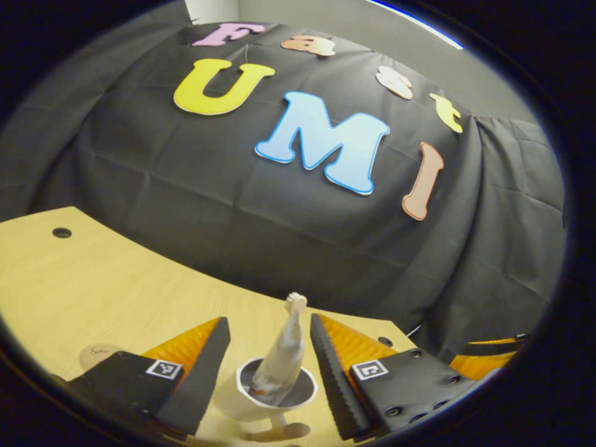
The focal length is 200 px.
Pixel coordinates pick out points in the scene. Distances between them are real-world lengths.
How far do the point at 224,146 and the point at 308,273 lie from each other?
55.7cm

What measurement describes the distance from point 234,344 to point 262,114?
0.732 m

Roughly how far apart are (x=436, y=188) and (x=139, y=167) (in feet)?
3.928

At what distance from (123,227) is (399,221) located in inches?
40.72

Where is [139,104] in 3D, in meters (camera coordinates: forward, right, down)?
(0.456, -0.607, -0.565)

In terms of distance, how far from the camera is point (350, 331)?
10.5cm

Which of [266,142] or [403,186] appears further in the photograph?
[403,186]

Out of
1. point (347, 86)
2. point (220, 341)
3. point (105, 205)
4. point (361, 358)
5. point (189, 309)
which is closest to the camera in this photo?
point (361, 358)

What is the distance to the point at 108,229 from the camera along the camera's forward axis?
38.9cm

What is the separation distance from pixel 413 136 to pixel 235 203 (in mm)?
802

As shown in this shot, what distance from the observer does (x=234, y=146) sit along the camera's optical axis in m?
0.571

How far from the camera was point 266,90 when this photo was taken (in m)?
0.567

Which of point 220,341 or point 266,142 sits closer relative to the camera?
point 220,341

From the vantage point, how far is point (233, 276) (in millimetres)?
611

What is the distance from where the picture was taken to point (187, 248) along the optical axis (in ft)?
1.876

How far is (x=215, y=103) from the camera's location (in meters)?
0.538

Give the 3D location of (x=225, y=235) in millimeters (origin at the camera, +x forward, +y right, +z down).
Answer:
(593, -229, 43)

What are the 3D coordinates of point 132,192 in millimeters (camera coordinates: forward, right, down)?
(506, -569, -133)

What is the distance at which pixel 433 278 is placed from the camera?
2.609 ft

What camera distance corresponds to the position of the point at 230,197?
0.585 metres

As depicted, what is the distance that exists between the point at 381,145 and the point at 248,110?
50.0cm

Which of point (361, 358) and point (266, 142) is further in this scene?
point (266, 142)

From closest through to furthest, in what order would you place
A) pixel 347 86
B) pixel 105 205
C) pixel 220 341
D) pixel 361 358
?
1. pixel 361 358
2. pixel 220 341
3. pixel 105 205
4. pixel 347 86
